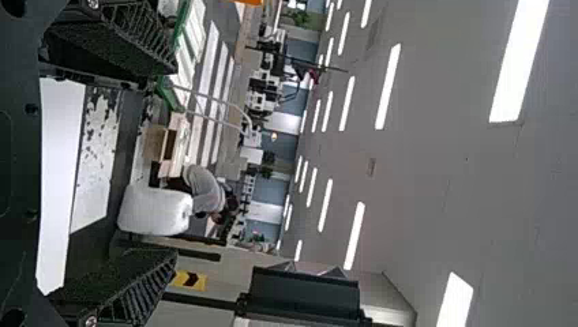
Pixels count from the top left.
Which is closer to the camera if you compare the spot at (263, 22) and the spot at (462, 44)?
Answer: the spot at (462, 44)
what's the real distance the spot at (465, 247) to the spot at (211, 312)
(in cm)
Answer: 211 centimeters
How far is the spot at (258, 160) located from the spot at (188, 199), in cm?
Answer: 879 centimeters
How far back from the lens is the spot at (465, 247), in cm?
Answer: 220 centimeters
